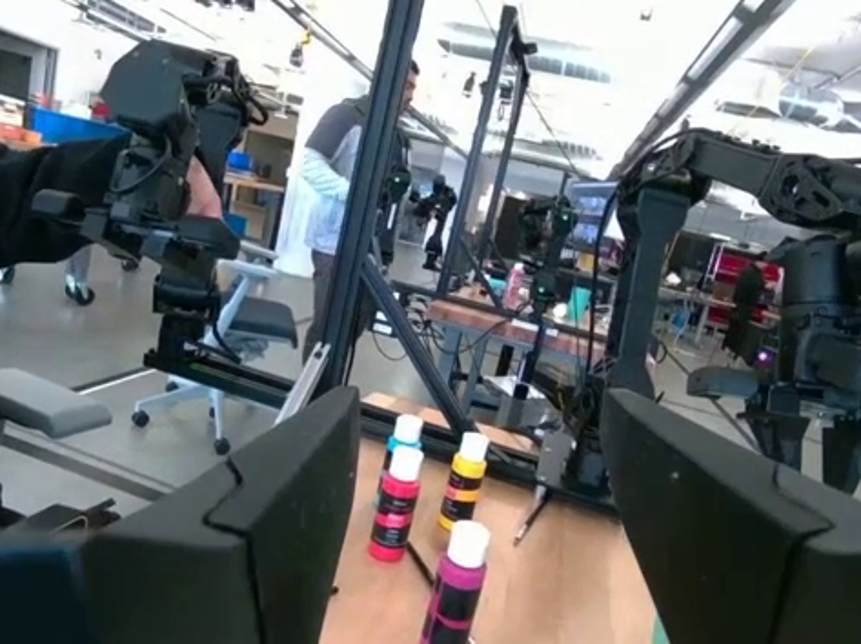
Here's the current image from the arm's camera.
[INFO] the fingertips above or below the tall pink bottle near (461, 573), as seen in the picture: above
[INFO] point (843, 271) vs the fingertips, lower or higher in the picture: higher
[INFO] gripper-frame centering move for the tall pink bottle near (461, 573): right by 0.9 cm; down by 25.6 cm
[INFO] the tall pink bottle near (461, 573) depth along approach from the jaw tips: 22.2 cm
